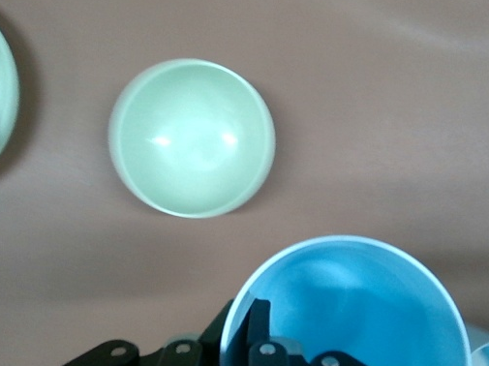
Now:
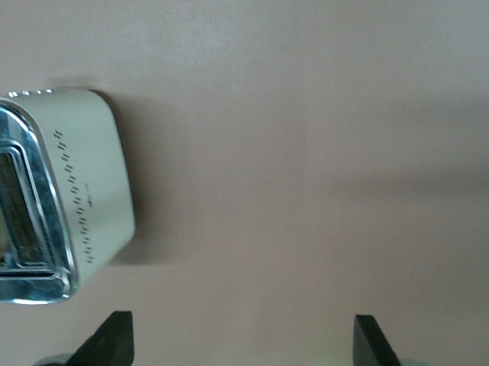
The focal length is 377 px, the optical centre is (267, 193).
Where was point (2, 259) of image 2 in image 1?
out of view
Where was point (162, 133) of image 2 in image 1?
out of view
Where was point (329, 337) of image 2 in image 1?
out of view
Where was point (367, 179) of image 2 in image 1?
out of view
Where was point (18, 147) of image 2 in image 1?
out of view
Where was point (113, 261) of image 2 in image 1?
out of view
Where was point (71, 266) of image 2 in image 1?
out of view
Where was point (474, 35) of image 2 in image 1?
[214, 266]
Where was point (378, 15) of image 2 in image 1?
[92, 237]
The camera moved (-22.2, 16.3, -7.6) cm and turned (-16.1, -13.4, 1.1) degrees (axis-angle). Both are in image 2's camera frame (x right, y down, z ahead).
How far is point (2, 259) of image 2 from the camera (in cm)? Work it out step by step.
Match in image 1: out of view, so can't triangulate
Depth ≈ 45.1 cm
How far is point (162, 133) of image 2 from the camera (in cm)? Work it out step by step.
Match in image 1: out of view, so can't triangulate
Depth ≈ 55.5 cm
